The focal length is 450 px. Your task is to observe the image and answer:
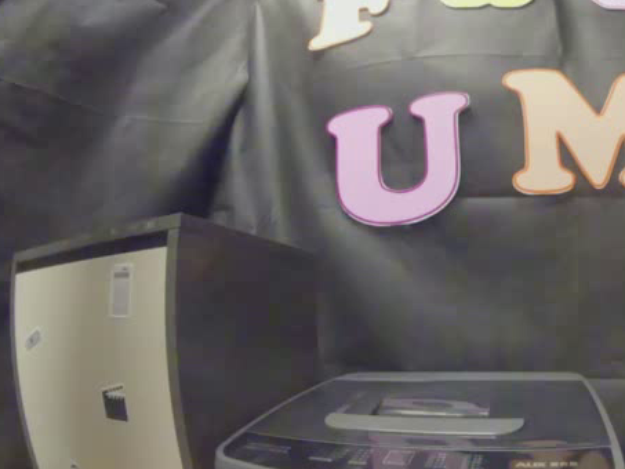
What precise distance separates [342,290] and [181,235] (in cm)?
48.2

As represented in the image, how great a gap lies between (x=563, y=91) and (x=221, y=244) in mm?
691

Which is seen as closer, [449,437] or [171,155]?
[449,437]

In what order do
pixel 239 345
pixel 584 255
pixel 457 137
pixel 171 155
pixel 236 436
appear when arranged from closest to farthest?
pixel 236 436
pixel 239 345
pixel 584 255
pixel 457 137
pixel 171 155

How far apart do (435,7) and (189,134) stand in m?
0.620

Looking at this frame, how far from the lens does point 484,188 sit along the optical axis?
0.754m

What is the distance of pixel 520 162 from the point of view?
736 millimetres

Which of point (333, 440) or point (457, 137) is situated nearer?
point (333, 440)

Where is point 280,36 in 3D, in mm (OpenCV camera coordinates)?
(-129, -579, 1060)

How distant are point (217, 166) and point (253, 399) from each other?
657 mm

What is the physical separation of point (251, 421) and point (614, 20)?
1.077 meters

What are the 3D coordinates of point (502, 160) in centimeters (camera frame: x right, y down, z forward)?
(32.4, -16.2, 75.1)

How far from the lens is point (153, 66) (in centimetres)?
92.7

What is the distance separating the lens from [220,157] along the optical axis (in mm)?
998

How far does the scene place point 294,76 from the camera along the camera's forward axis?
101.1 cm

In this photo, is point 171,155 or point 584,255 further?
point 171,155

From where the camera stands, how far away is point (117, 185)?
843mm

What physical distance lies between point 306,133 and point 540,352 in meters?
0.681

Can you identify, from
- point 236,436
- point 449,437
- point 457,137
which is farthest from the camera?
point 457,137

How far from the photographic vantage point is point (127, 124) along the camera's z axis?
0.871 meters

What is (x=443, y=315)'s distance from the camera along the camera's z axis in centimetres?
73.1

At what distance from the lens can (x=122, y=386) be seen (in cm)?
41.1

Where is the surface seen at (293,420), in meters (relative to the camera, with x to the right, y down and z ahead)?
(-0.031, 0.223, 0.452)
